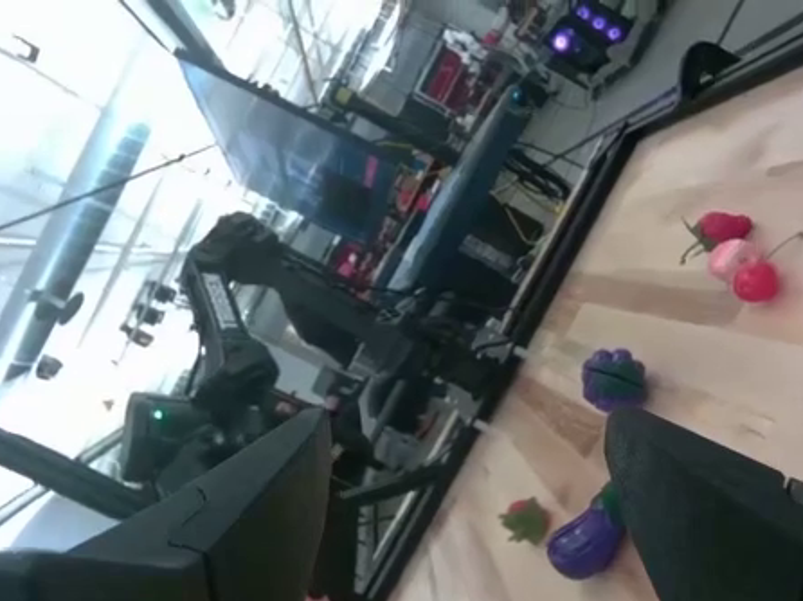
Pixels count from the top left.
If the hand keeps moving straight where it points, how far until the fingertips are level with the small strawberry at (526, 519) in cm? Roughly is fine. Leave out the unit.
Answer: 30
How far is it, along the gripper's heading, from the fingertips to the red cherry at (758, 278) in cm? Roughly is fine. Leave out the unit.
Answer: 25
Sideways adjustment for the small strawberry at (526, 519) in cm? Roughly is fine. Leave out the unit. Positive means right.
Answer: 8
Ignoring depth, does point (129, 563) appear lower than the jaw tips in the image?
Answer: yes
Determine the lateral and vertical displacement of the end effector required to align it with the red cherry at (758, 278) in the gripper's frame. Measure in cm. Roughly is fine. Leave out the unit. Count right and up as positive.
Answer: 20, -4
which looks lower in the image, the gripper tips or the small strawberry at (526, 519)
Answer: the small strawberry at (526, 519)
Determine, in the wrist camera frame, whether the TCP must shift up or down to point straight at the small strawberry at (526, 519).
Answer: down
